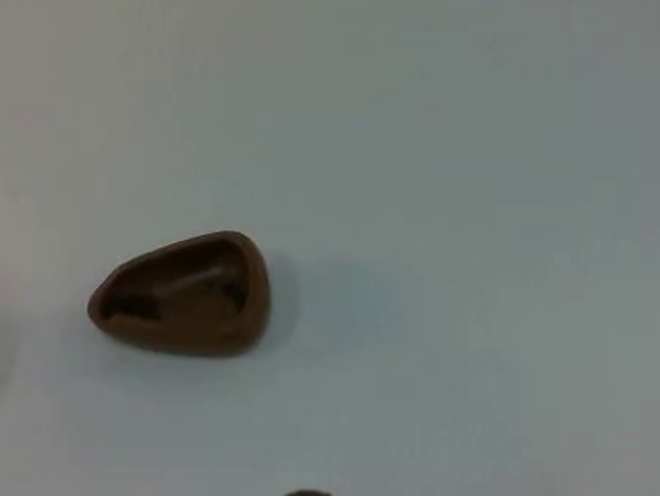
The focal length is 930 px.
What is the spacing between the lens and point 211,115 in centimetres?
63.2

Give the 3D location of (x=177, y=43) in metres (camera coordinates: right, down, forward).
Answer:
(-0.110, -0.148, 0.693)

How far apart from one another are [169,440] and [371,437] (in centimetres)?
9.9

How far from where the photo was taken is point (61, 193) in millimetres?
591

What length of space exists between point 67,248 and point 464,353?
243 millimetres

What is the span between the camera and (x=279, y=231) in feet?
1.807

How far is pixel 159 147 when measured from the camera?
2.013 ft

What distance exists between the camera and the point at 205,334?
476mm

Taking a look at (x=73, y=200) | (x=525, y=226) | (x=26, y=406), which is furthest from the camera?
(x=73, y=200)

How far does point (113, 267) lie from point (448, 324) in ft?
0.646

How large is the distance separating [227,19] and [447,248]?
28.6cm

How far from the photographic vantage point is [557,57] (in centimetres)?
64.3

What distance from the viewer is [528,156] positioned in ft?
1.890

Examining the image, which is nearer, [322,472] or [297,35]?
[322,472]

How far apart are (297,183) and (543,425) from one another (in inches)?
8.75

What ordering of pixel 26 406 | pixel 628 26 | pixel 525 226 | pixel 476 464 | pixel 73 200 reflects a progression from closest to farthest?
1. pixel 476 464
2. pixel 26 406
3. pixel 525 226
4. pixel 73 200
5. pixel 628 26

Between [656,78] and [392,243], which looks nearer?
[392,243]

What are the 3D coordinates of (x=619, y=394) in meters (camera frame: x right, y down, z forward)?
(0.143, 0.072, 0.450)

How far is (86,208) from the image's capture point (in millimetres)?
580

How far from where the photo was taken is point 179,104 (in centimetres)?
64.3

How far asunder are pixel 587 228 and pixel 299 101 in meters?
0.216

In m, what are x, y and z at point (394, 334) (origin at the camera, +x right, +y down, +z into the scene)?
(0.034, 0.046, 0.489)

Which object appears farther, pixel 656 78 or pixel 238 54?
pixel 238 54
